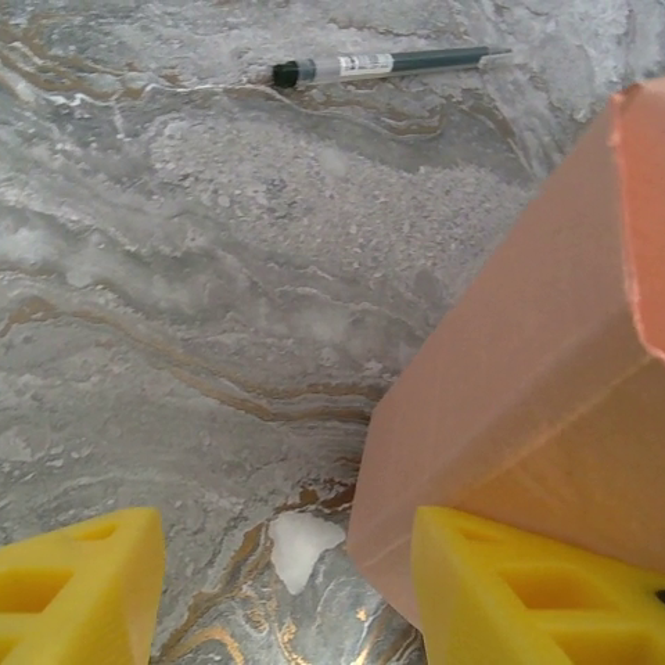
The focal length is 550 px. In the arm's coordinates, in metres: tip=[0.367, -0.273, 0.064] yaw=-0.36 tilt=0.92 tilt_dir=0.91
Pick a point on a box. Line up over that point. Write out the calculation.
Box: at (549, 362)
Where the gripper would land: (215, 548)
Offset right in the picture ≈ 0.019 m
Offset up in the picture ≈ 0.019 m
Picture right, in the arm's axes = (cos(yaw), sin(yaw)) = (cos(-0.36), sin(-0.36)) = (0.936, -0.352)
Picture up, in the arm's axes = (-sin(yaw), cos(yaw)) = (0.352, 0.936)
Move = offset right × picture right + offset up × picture up = 0.019 × (0.936, -0.352) + 0.019 × (0.352, 0.936) = (0.024, 0.011) m
Goal = tip + move = (0.367, -0.273) + (0.024, 0.011) = (0.391, -0.262) m
Length of the move = √(0.024² + 0.011²) = 0.026 m
Lined up to begin with (within 0.02 m)? 0.026 ≥ 0.02, so no
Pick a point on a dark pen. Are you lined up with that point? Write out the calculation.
Dark pen: at (384, 67)
Where the gripper would land: (215, 548)
Offset right in the picture ≈ 0.056 m
Offset up in the picture ≈ 0.177 m
Picture right, in the arm's axes = (cos(yaw), sin(yaw)) = (cos(-0.36), sin(-0.36)) = (0.936, -0.352)
Picture up, in the arm's axes = (-sin(yaw), cos(yaw)) = (0.352, 0.936)
Move = offset right × picture right + offset up × picture up = 0.056 × (0.936, -0.352) + 0.177 × (0.352, 0.936) = (0.115, 0.146) m
Goal = tip + move = (0.367, -0.273) + (0.115, 0.146) = (0.482, -0.127) m
Length of the move = √(0.115² + 0.146²) = 0.186 m
Lined up (within 0.02 m)? 0.186 ≥ 0.02, so no
